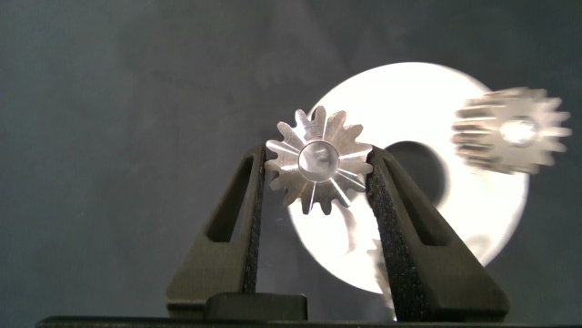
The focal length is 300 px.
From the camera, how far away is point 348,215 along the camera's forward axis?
0.568ft

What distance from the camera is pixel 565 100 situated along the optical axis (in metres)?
0.17

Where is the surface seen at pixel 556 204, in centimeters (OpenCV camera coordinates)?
(16.2, 2.5, 17.9)

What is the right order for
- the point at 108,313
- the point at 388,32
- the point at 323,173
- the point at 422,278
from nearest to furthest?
the point at 422,278 < the point at 323,173 < the point at 388,32 < the point at 108,313

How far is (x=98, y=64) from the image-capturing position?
0.17 meters

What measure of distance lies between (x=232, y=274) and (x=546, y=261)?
0.690 ft

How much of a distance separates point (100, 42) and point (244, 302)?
7.20 inches

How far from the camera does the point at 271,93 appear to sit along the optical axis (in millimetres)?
175

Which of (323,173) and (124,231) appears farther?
(124,231)

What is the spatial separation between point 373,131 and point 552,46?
11.6cm

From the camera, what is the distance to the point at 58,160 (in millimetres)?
182

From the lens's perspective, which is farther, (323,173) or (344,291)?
(344,291)

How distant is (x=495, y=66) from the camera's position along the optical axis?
0.17 m

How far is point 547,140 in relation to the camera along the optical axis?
14.1 centimetres

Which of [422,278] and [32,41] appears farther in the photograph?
[32,41]

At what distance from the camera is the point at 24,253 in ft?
0.62

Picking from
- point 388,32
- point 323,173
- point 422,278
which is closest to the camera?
point 422,278

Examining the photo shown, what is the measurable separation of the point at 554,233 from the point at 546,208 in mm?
17

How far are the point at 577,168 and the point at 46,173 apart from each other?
0.33 m

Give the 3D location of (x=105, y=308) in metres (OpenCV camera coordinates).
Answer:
(-0.121, 0.095, 0.192)

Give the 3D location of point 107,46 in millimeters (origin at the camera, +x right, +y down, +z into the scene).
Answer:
(-109, -69, 174)

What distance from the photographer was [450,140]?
167mm

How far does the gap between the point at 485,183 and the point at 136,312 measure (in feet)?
0.76
